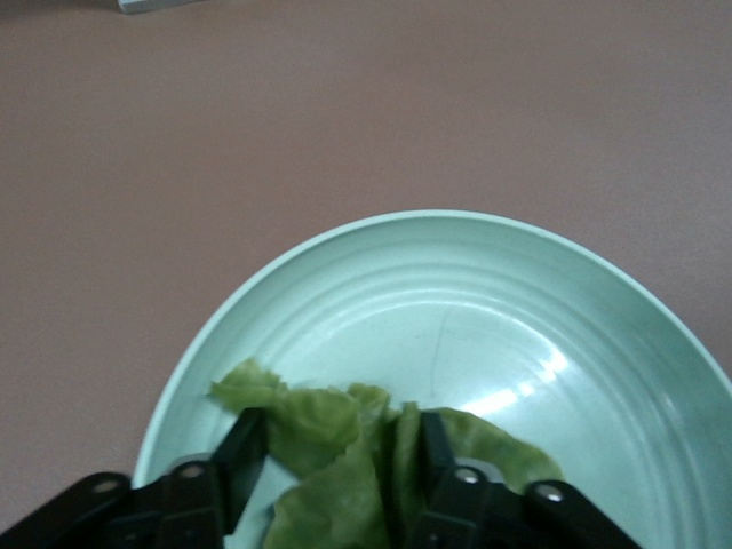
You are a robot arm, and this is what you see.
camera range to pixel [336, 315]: 174mm
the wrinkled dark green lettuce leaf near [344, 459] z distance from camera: 131mm
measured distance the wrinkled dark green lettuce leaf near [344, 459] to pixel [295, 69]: 198mm
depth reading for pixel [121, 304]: 172mm
